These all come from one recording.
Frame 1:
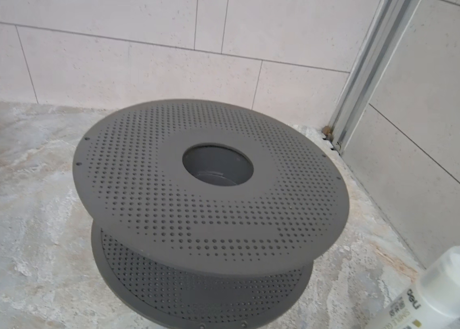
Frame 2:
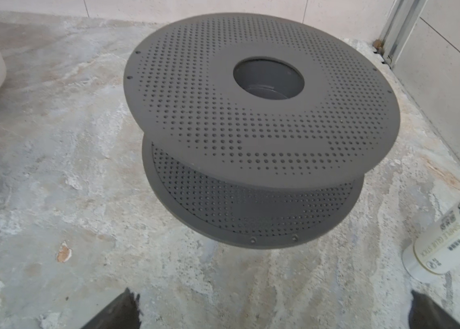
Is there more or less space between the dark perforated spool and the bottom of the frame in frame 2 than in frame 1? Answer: More
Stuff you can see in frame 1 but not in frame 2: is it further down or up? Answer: Up
